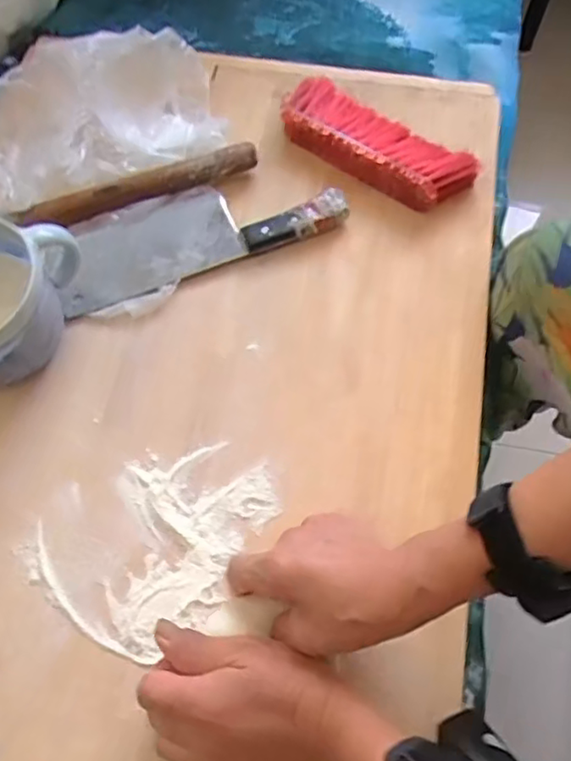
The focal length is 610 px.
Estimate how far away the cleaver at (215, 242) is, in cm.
56.0
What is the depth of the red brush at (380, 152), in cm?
58.6
